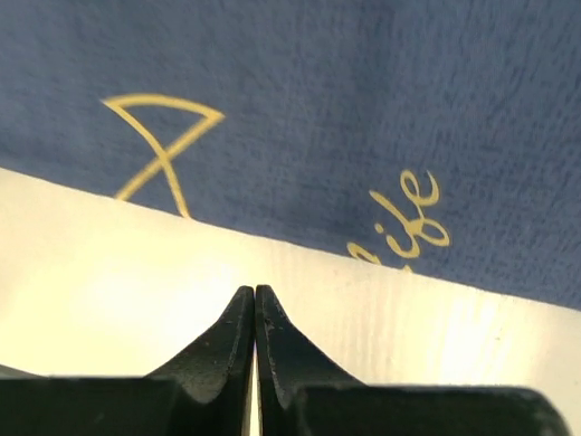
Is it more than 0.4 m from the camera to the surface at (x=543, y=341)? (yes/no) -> no
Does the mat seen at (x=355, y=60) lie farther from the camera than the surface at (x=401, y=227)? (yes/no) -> no
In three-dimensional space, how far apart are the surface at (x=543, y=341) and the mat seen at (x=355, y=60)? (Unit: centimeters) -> My estimate is 13.6 cm.
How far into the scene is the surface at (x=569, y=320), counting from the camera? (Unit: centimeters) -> The surface at (x=569, y=320) sits about 17.3 cm away.
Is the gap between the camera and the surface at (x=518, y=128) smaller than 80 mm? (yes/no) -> no
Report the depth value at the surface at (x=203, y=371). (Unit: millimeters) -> Around 76 mm.
